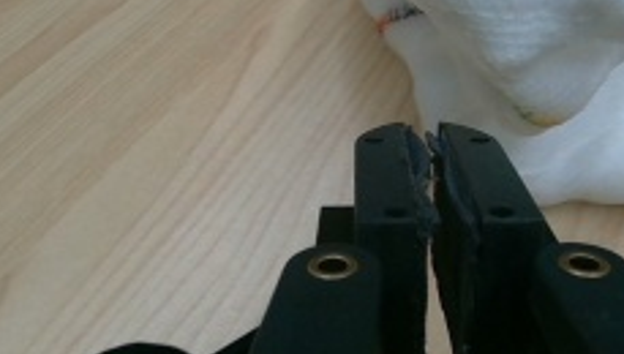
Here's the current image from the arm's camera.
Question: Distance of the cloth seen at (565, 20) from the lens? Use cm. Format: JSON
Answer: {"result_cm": 12.7}

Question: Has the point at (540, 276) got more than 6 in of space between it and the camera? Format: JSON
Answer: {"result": false}

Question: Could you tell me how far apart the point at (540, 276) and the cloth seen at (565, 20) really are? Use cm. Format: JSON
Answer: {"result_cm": 7.6}

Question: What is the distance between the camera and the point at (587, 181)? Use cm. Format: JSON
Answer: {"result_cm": 15.7}

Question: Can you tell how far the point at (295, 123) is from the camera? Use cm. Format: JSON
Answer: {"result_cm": 19.1}

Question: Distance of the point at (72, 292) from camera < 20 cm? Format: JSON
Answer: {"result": true}

